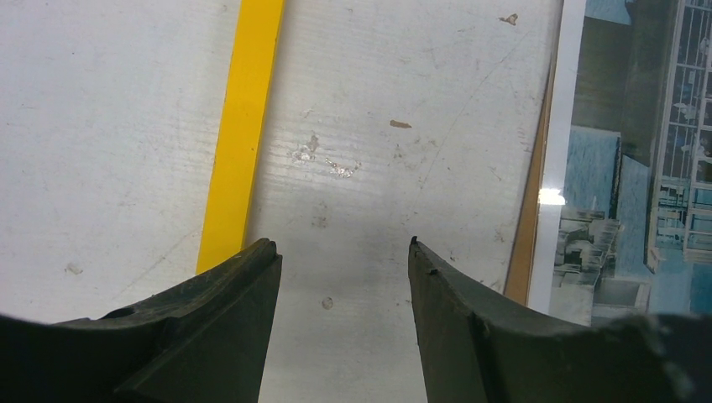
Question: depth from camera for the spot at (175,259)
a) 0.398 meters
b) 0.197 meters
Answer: b) 0.197 meters

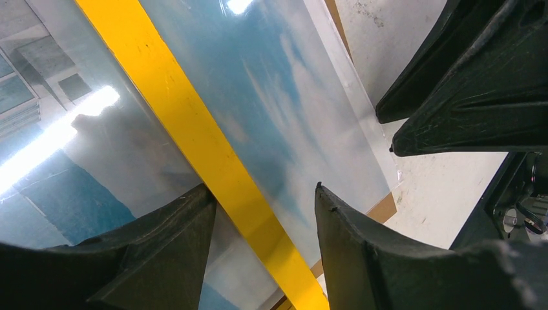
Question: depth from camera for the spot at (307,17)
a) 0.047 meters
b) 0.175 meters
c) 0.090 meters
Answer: b) 0.175 meters

